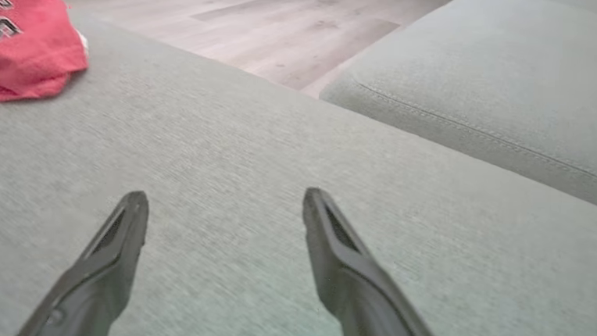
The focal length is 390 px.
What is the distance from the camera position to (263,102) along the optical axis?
1.023 feet

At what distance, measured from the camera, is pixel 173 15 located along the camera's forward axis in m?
1.671

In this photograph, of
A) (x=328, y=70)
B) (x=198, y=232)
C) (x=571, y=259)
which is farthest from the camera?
(x=328, y=70)

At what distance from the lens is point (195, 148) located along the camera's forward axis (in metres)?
0.223

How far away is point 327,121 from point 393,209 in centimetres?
11.2

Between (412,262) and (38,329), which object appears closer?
(38,329)

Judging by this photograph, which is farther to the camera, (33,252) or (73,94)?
(73,94)

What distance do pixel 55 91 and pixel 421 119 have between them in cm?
39.1

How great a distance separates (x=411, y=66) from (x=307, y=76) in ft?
2.842

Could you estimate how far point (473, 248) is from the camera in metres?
0.208

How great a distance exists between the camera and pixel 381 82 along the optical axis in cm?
51.1

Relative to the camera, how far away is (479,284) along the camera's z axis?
0.611 ft

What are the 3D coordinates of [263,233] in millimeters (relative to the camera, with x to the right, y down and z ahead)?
(-16, 30, 179)

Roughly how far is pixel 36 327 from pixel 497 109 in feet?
1.665

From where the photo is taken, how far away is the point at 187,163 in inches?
8.23

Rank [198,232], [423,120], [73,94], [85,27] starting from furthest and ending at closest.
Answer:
1. [423,120]
2. [85,27]
3. [73,94]
4. [198,232]

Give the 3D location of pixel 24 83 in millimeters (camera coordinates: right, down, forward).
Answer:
(-182, -58, 228)

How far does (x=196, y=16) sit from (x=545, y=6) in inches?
50.79

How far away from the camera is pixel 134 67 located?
0.307 meters

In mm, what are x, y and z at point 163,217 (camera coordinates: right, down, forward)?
(-62, 23, 172)

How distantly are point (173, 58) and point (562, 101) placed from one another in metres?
0.448

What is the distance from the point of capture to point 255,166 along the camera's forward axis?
22.3cm

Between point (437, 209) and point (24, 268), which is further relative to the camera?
point (437, 209)
